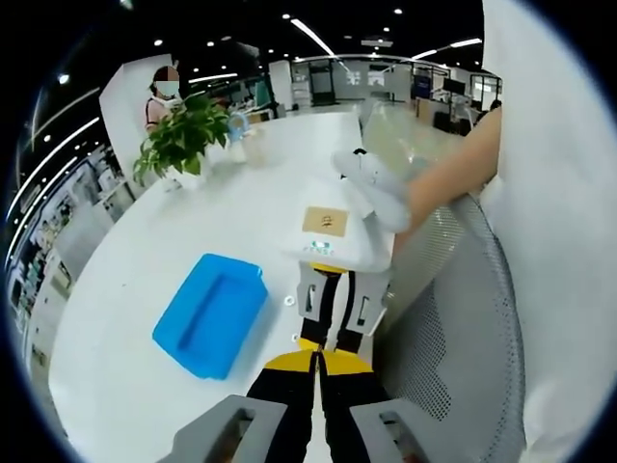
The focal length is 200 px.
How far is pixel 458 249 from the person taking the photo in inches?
8.20

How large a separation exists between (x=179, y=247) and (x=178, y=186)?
0.461 meters

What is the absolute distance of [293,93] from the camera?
4.369 metres

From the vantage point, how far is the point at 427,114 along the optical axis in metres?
2.982

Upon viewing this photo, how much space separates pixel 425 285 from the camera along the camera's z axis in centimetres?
25.3

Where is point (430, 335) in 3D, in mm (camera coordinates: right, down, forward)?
(138, 105, 212)

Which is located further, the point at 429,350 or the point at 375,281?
the point at 429,350

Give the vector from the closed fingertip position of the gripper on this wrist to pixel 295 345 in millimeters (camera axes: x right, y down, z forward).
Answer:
(-35, 64, 127)

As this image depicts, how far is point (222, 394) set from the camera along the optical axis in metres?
0.196

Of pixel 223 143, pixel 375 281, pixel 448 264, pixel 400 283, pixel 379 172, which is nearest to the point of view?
pixel 379 172

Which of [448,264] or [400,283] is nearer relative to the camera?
[448,264]

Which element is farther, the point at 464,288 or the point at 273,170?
the point at 273,170

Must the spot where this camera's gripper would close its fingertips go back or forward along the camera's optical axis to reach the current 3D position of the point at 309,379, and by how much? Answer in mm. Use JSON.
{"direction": "back", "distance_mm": 42}

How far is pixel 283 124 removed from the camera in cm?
117.3

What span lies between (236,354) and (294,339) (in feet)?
0.276

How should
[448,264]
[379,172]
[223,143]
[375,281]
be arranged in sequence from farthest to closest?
[223,143] > [448,264] > [375,281] > [379,172]

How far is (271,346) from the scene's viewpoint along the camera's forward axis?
0.799ft

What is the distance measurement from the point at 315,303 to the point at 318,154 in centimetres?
62.0

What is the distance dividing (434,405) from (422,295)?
5.93 inches

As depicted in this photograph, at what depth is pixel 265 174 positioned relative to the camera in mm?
604

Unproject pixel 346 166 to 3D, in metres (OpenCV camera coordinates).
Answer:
(0.014, -0.046, 0.102)

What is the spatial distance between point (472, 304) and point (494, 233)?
0.078m

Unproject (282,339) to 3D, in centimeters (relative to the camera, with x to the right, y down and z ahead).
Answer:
(-4.9, 11.7, 25.0)

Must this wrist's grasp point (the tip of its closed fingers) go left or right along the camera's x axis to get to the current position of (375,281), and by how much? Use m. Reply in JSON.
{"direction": "right", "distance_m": 0.043}

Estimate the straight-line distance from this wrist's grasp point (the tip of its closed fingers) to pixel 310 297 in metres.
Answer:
0.075

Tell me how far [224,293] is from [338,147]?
0.660m

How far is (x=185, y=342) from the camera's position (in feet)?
0.800
